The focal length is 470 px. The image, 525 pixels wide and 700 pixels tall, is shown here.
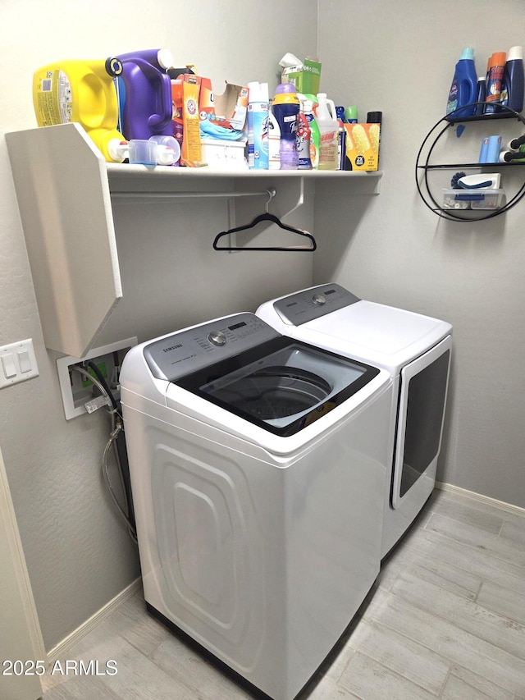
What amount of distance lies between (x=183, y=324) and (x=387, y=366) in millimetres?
809

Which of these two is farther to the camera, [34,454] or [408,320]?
[408,320]

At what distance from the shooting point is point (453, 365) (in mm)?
2295

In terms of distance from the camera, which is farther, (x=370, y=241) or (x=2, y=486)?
(x=370, y=241)

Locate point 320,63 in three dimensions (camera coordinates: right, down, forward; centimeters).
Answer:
(26, -129, 214)

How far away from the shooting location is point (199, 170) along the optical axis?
1331 millimetres

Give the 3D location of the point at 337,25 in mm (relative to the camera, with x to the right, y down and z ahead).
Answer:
(350, -1514, 2203)

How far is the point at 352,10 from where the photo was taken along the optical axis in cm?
214

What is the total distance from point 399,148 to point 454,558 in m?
1.85

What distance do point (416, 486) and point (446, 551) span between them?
13.2 inches

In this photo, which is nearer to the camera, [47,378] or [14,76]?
[14,76]

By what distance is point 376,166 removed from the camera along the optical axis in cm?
216

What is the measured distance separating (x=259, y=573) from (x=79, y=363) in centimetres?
86

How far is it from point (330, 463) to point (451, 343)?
106 centimetres

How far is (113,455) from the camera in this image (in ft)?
5.67

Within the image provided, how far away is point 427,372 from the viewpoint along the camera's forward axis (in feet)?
6.24

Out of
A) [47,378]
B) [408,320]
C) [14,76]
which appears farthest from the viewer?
[408,320]

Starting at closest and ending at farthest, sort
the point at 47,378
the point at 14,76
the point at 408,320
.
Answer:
the point at 14,76 → the point at 47,378 → the point at 408,320

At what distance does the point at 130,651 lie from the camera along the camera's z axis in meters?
1.68

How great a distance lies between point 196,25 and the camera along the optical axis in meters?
1.69

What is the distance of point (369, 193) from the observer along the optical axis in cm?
230

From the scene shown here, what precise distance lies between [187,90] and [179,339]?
0.75m

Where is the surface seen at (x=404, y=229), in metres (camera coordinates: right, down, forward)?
(0.68, -0.58, 2.26)
